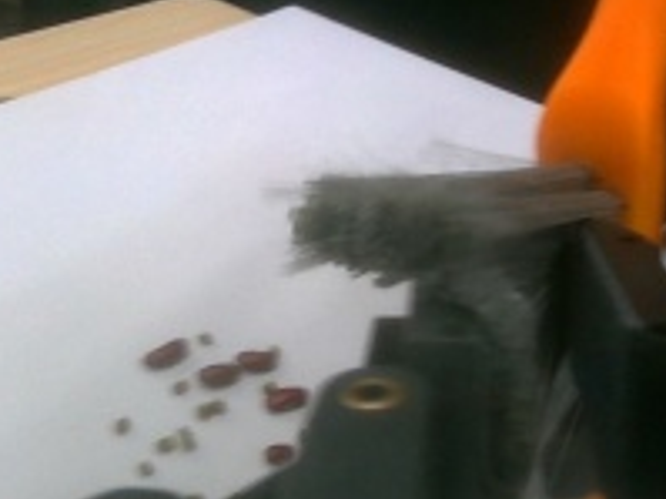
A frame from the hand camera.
1. Work out how far the point at (363, 460) is from the point at (185, 252). (in cm)
28.6 centimeters
2. How much distance separates the camera from the point at (363, 460)? (in cm)
6.3 centimeters
3. depth from camera for the point at (185, 252)
(in cm)
34.0 centimeters
4. Would the point at (306, 282) be farther from the viewpoint than the point at (182, 55)? Answer yes or no.
no
5. Estimate how far the point at (306, 282) lies from the point at (513, 339) in the physical scene. (in cm)
24.2 centimeters
6. What's the z-distance of the point at (389, 246) from the camera? (in cm)
10.0 centimeters
7. Compute the depth of the point at (306, 78) in camera coordinates. (in cm)
49.7 centimeters
8. distance camera the point at (513, 339)
(in cm)
9.4 centimeters
